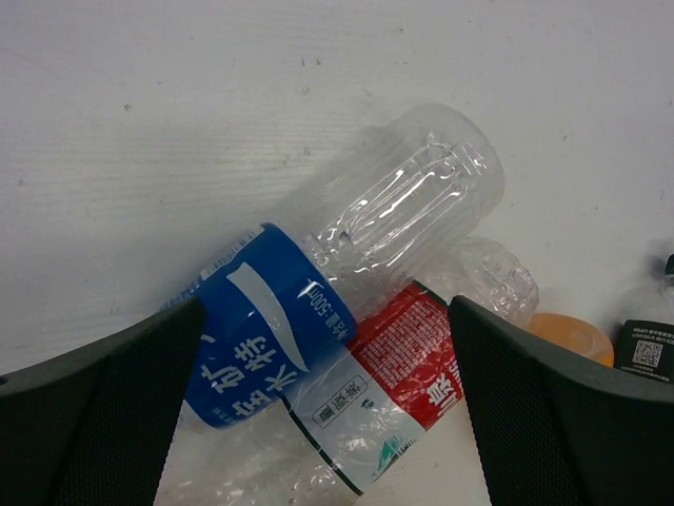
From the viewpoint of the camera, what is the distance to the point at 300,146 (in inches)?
8.26

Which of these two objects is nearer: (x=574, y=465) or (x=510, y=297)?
(x=574, y=465)

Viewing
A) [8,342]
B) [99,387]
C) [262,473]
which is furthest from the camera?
[262,473]

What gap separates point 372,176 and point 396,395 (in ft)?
0.374

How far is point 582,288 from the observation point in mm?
280

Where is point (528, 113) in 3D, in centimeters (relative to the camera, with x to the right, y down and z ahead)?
(11.4, -8.9, 25.3)

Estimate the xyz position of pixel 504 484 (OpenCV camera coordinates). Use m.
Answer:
(0.039, 0.055, 0.098)

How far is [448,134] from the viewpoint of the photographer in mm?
236

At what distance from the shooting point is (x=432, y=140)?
0.766 feet

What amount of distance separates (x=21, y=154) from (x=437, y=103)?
204mm

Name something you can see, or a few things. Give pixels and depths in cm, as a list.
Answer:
- blue-label bottle [258, 343]: 15.2 cm
- red-label bottle [405, 353]: 17.9 cm

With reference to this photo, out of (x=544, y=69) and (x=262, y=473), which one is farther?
(x=544, y=69)

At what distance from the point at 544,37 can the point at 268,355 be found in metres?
0.251

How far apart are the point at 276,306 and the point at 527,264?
18.1cm

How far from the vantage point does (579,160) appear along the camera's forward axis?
26.9cm

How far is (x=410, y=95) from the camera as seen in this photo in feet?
0.743

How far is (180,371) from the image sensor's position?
0.431 feet

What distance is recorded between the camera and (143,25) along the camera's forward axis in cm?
18.2
